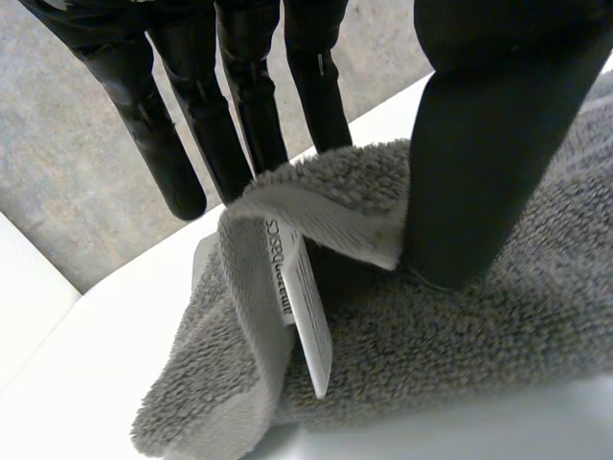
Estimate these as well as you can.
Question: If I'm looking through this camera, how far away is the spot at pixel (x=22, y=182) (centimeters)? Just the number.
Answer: 60.6

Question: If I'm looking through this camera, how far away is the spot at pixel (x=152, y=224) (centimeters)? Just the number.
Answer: 66.5

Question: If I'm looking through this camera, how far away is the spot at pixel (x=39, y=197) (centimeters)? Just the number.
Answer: 61.8

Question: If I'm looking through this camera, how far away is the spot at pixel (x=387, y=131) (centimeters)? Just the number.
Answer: 53.9

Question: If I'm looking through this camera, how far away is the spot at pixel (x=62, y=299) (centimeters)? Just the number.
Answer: 63.2

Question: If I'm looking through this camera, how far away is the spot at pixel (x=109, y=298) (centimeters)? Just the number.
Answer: 57.1

